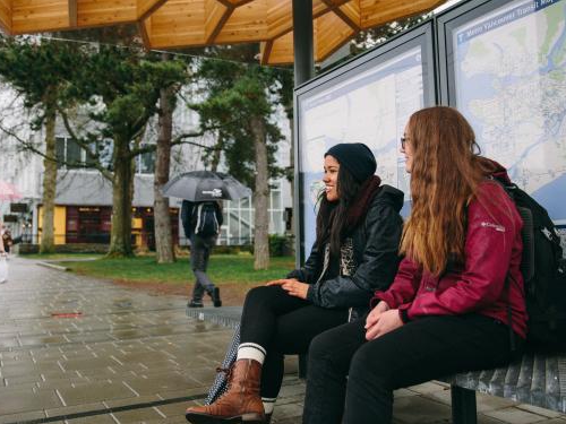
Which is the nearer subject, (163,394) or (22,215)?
(163,394)

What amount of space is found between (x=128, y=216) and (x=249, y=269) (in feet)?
32.0

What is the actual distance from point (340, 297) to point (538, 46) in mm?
1700

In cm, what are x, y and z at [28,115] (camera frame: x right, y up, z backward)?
(-1015, 384, -2140)

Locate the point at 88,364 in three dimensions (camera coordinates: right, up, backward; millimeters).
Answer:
(-1826, -1437, -5103)

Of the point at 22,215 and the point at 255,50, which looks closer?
the point at 255,50

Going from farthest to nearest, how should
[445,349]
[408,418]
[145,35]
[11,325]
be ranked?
1. [11,325]
2. [145,35]
3. [408,418]
4. [445,349]

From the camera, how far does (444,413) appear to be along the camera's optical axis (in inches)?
146

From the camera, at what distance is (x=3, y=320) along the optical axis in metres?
7.73

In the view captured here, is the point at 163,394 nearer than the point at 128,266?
Yes

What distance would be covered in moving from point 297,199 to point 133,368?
2140mm

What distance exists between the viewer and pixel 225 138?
23.2 metres

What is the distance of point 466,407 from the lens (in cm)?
312

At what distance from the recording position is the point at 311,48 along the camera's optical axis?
17.1 ft

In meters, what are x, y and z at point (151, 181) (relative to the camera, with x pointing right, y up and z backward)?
(-11.81, 2.73, -48.58)

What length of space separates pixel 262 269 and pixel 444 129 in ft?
52.1

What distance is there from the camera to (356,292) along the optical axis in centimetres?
296

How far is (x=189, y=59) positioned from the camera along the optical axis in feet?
58.9

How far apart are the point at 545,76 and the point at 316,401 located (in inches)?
80.3

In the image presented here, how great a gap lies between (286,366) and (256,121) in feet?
47.9

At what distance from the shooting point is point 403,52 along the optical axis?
3819mm

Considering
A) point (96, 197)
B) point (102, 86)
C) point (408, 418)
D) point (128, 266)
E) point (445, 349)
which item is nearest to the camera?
point (445, 349)

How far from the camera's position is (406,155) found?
2.74 meters
